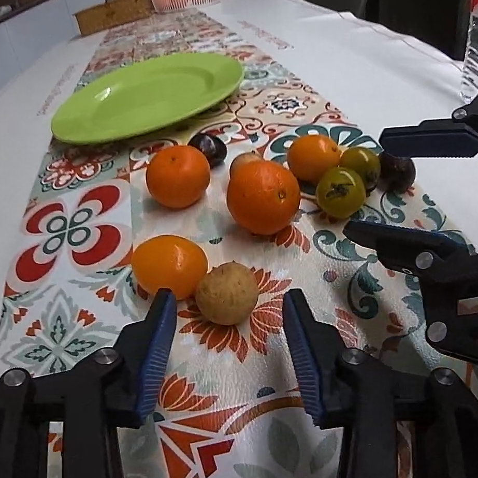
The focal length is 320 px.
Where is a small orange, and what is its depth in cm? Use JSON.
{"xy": [170, 265], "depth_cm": 14.4}
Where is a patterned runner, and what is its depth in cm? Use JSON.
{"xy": [67, 226], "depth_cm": 21.1}
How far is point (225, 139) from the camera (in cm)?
25.7
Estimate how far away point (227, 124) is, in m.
0.274
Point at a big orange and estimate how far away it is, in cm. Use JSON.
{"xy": [263, 198], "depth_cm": 15.8}
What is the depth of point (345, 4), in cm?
62.3
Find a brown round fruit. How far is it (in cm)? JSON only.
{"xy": [227, 293], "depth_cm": 13.2}
